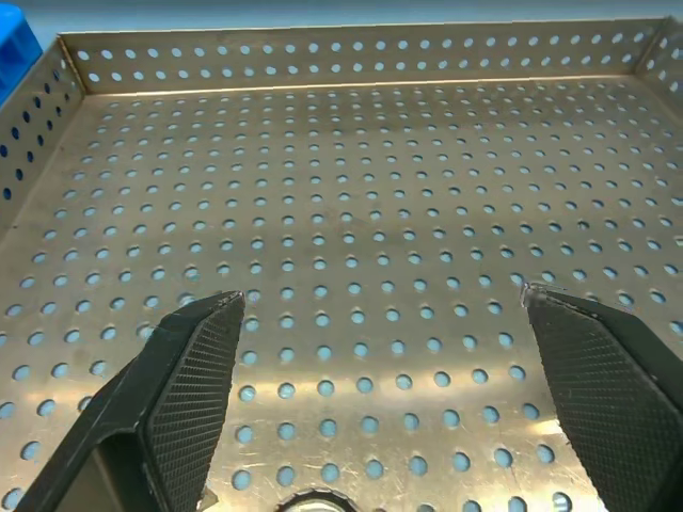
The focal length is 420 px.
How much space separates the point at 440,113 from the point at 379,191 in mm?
103

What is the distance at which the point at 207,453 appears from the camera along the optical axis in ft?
0.259

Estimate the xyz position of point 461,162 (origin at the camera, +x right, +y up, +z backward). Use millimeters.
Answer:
(90, 65, -299)

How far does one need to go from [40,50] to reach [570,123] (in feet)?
1.348

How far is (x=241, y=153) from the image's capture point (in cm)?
30.7

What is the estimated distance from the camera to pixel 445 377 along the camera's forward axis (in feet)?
0.668

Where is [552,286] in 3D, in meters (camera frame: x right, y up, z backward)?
(0.121, -0.018, -0.233)

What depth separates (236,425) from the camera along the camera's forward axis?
19.1 cm

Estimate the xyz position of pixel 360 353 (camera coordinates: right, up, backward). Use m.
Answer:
(0.013, -0.049, -0.211)

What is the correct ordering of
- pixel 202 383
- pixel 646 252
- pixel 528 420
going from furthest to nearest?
pixel 646 252 → pixel 528 420 → pixel 202 383

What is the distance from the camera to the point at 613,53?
0.355 meters

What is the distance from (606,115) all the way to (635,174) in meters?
0.070

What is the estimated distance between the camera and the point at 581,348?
0.081m

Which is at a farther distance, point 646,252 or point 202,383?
point 646,252

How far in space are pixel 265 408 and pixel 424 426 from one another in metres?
0.073

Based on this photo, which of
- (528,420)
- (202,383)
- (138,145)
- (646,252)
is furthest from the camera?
(138,145)

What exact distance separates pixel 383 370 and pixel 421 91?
0.249 meters

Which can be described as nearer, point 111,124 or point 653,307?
point 653,307

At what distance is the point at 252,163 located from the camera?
0.298 m

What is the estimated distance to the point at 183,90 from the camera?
35.3 cm

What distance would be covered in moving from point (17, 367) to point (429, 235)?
0.228 metres

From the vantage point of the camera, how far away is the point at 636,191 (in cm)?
28.2
